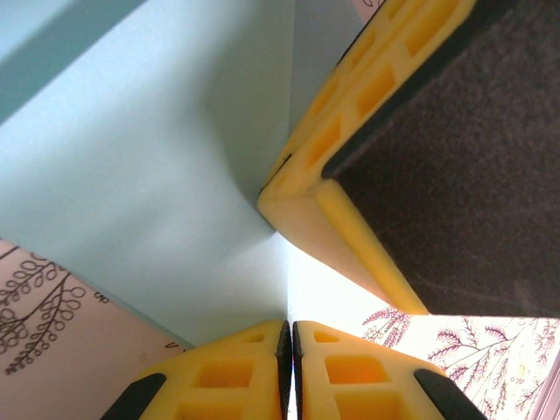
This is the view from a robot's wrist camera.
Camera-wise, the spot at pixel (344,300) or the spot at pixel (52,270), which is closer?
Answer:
the spot at pixel (52,270)
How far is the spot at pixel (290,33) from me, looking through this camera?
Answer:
around 8.7 cm
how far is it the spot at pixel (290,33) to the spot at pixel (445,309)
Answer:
around 7.3 cm
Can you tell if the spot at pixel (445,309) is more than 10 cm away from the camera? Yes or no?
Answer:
no
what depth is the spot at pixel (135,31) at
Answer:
around 6.7 cm
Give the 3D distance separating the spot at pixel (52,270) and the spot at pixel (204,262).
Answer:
around 3.0 cm
